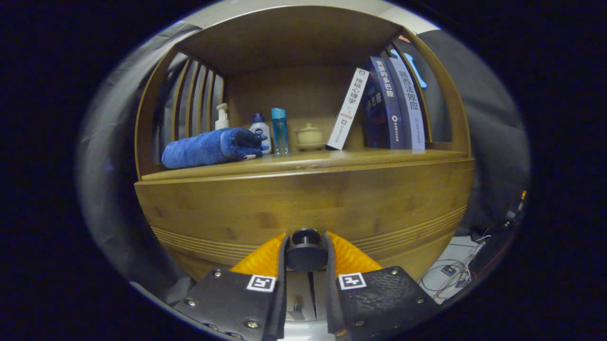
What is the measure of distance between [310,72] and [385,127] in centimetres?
36.8

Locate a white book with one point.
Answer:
[348, 110]

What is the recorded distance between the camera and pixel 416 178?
0.133m

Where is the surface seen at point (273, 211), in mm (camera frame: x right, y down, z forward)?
(-30, 36, 135)

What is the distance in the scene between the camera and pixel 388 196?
0.136 metres

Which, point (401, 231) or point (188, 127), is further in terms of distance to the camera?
point (188, 127)

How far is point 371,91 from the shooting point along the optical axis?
0.303 meters

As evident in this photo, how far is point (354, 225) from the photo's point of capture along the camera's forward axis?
0.141 metres

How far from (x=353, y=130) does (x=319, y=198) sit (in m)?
0.407

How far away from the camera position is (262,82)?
16.95 inches

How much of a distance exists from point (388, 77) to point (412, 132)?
0.157m

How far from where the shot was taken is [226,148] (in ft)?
0.641

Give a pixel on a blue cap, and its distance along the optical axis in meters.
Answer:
[258,118], 0.394 meters

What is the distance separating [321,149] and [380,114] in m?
0.178

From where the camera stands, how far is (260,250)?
0.103m

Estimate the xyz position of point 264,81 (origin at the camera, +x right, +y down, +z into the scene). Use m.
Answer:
(-0.150, -0.385, 0.430)

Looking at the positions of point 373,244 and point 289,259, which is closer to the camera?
point 289,259

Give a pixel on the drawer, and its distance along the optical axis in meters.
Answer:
(303, 203), 0.135 meters

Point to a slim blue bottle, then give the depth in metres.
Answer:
(280, 130), 0.389 metres

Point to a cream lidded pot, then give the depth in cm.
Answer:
(309, 136), 37.5 cm

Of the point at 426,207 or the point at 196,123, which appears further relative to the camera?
the point at 196,123

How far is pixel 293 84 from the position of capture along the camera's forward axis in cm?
43.8

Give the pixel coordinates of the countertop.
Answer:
[303,160]
